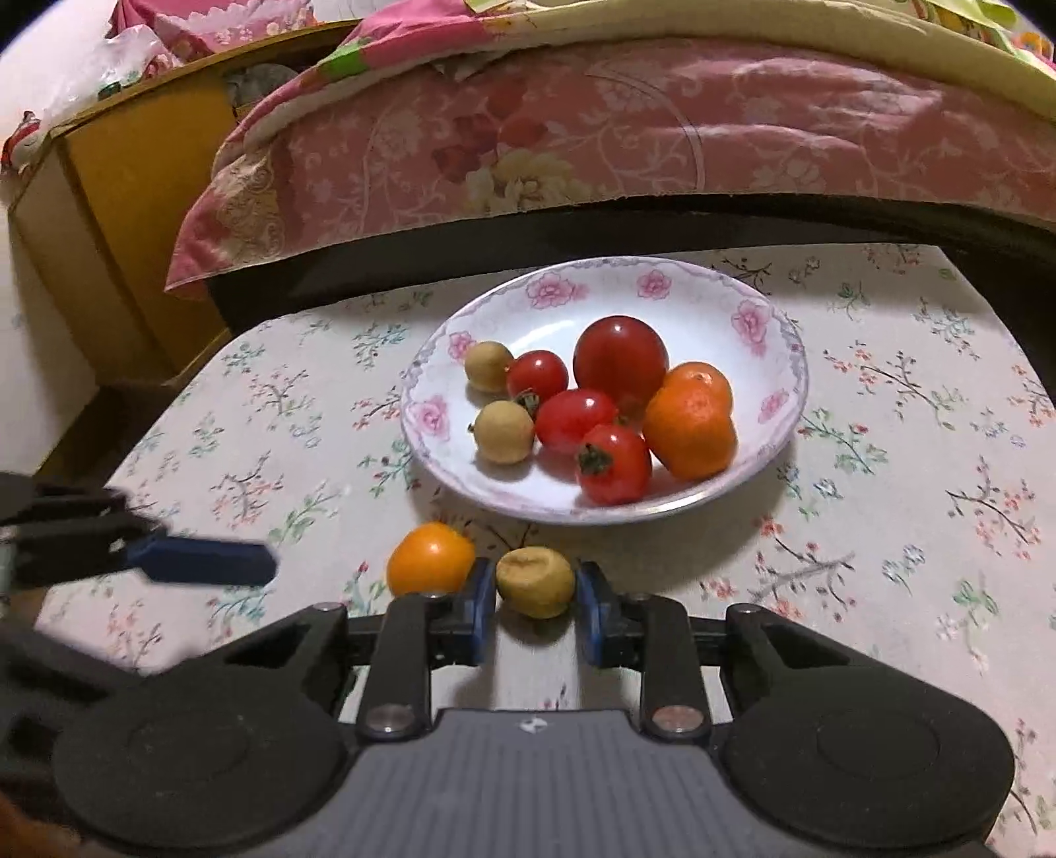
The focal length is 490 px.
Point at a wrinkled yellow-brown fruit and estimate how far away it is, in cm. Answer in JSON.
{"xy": [535, 581], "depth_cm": 14.1}
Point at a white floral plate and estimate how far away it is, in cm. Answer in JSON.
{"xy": [561, 317], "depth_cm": 27.5}
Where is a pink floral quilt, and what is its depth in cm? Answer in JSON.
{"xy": [594, 146], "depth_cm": 25.7}
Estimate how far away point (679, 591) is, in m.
0.167
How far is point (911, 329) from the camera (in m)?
0.226
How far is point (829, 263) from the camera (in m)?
0.252
